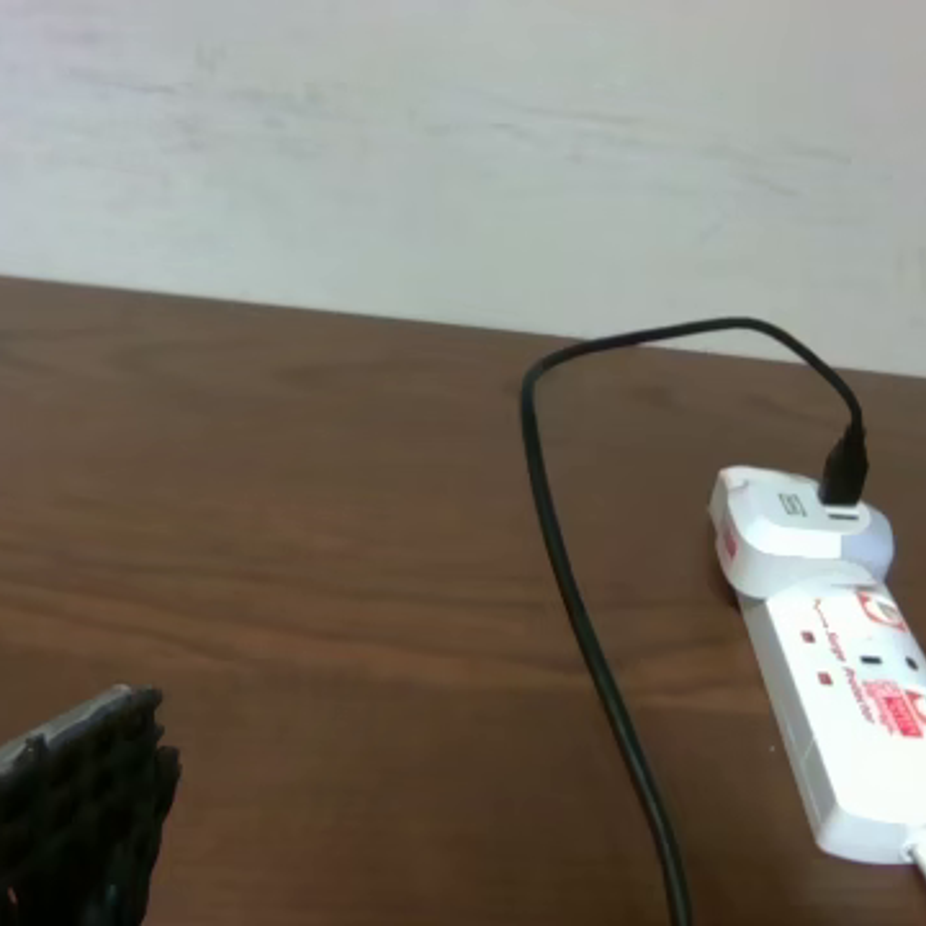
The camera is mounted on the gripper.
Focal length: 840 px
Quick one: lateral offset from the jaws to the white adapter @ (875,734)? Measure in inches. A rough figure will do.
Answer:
Maybe 4 in to the right.
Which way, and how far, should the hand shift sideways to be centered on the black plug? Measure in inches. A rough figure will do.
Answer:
Probably 5 in to the right.
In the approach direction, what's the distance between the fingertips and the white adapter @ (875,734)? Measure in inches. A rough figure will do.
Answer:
Around 6 in to go.
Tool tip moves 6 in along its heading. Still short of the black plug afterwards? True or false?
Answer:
true
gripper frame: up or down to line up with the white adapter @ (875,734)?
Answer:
It's down in the gripper's frame.
